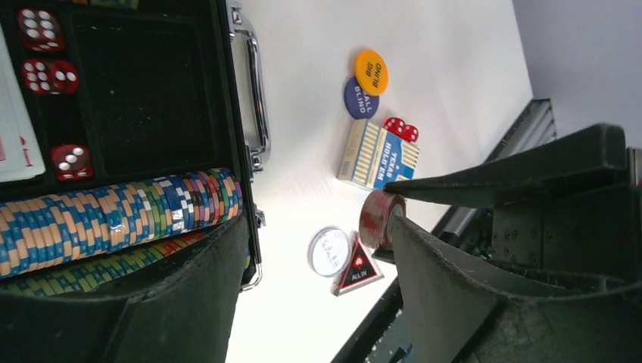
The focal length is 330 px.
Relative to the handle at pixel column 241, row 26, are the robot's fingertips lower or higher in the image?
Lower
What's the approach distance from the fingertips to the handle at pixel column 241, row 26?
Approx. 16 centimetres
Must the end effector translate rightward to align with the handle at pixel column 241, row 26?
No
